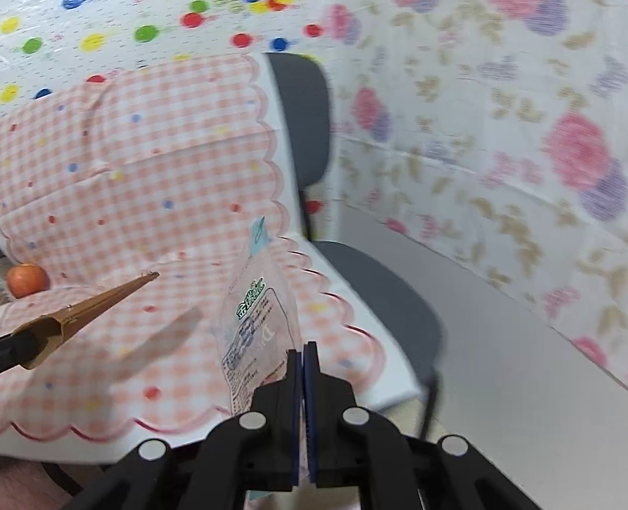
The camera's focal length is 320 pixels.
[INFO] the spot at pixel (427, 192) z distance from camera (millimeters): 610
[INFO] the spot at pixel (528, 403) distance from viewpoint (millimeters): 446
[INFO] closer: the spot at pixel (351, 83) or the spot at pixel (515, 187): spot at pixel (515, 187)
[INFO] the spot at pixel (424, 293) depth (millimeters): 682
